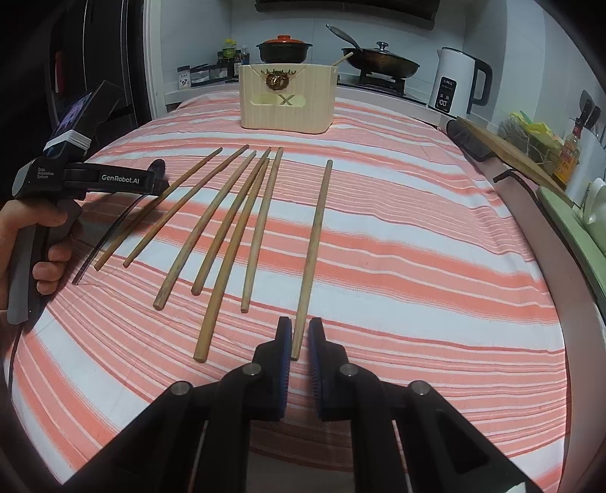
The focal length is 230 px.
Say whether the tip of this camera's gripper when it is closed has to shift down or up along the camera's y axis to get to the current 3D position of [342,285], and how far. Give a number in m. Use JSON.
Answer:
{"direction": "up", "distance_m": 0.021}

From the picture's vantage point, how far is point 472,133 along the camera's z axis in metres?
0.324

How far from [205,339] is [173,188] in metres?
0.185

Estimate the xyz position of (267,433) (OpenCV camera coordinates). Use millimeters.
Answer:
(-15, 81, 87)

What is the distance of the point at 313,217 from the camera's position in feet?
0.632

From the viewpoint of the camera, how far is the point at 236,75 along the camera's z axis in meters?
0.909

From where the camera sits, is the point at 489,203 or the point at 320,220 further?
the point at 489,203

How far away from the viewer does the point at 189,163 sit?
26.8cm

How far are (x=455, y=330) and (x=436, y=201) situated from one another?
162 millimetres

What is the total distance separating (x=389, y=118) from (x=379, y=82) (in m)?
0.375

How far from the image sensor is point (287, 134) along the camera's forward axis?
342 mm

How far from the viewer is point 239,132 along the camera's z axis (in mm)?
350

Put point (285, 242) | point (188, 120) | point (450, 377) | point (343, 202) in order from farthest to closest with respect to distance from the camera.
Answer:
point (188, 120)
point (343, 202)
point (285, 242)
point (450, 377)

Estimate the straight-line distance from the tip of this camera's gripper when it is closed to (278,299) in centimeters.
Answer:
2.2

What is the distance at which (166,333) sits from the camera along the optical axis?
11.7 cm

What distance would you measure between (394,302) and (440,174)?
0.814 feet

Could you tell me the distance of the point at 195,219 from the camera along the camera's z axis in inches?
7.34

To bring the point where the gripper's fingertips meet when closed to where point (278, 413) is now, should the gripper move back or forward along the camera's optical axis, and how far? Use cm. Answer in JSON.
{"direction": "back", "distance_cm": 6.5}

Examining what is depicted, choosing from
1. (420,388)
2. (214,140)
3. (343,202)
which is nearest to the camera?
(420,388)

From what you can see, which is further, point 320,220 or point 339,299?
point 320,220

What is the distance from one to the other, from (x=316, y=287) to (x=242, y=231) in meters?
0.074

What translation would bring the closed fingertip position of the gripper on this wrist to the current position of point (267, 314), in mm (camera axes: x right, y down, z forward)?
(-19, -6, 3)

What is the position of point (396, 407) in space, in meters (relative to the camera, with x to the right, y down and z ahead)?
(0.033, 0.049, 0.062)

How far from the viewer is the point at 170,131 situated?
382mm

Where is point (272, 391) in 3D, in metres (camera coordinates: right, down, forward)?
(-0.009, 0.044, 0.070)

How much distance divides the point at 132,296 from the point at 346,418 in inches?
5.94

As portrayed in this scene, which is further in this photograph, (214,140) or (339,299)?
(214,140)
